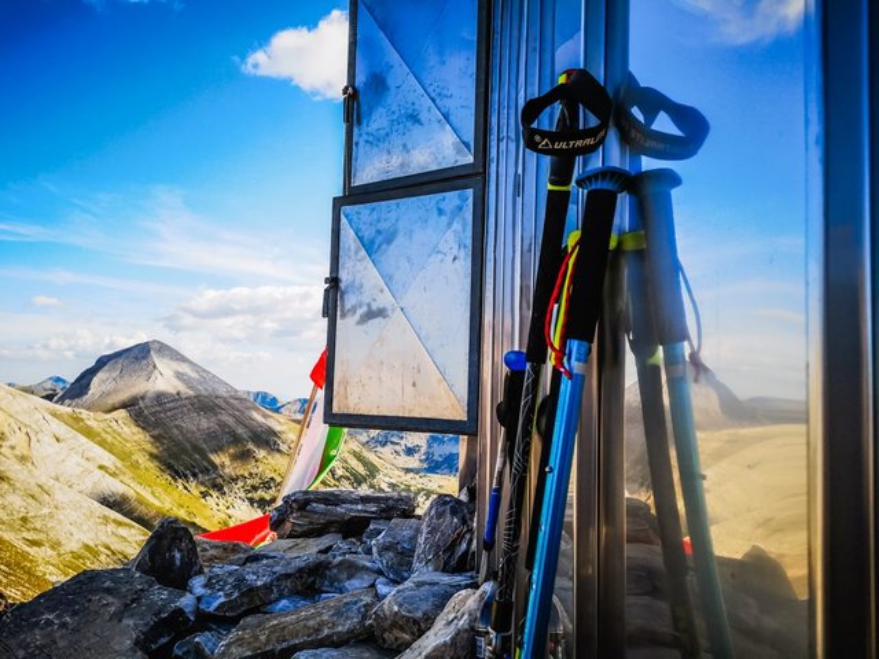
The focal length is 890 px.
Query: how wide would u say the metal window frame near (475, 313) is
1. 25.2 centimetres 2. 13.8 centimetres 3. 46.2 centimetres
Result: 1
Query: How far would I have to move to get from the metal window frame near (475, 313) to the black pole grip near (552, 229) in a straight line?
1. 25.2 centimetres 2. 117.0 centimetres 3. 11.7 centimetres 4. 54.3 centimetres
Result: 4
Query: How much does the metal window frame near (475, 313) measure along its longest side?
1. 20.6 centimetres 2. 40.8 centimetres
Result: 2
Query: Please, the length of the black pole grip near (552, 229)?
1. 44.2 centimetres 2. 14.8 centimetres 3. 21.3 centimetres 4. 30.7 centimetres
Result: 4
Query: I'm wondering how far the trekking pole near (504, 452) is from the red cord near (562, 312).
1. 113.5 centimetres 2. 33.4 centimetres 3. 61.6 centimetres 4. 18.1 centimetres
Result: 2
